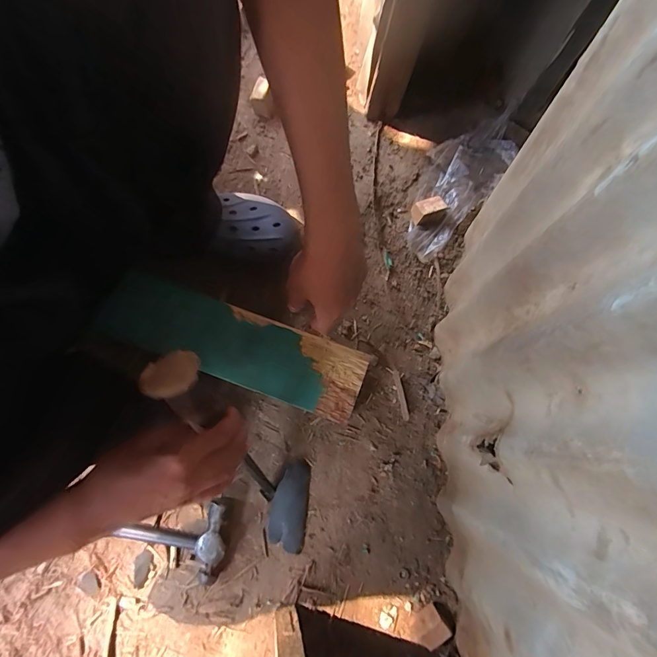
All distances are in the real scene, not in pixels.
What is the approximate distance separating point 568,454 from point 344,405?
0.281 metres

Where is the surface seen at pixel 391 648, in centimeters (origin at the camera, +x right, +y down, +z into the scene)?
(8.4, 42.8, 52.0)

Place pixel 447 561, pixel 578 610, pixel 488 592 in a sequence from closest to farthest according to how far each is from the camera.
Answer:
pixel 578 610, pixel 488 592, pixel 447 561

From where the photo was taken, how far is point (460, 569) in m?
0.437

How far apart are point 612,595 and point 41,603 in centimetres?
62.9

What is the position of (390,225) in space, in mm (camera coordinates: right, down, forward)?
(96, -161, 605)

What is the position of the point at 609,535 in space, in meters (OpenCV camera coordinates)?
(0.161, 0.119, 0.223)

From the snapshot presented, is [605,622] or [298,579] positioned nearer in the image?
[605,622]

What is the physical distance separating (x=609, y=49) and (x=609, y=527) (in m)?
0.323

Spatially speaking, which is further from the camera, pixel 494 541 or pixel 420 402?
pixel 420 402

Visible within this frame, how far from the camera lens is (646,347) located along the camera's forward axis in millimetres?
190

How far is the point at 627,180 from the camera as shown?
0.690 feet

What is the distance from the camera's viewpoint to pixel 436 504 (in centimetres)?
51.2

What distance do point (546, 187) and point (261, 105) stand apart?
46.6 centimetres

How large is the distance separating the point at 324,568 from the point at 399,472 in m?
0.153

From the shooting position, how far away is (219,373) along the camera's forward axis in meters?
0.497

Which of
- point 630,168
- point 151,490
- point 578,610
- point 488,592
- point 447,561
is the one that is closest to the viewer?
point 630,168

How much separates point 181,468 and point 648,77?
1.390ft

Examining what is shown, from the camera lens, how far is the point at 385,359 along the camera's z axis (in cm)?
55.6

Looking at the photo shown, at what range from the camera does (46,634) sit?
49.1 centimetres

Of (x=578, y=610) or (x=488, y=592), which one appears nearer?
(x=578, y=610)

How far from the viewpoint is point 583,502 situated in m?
0.241

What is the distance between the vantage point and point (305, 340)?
1.636 ft
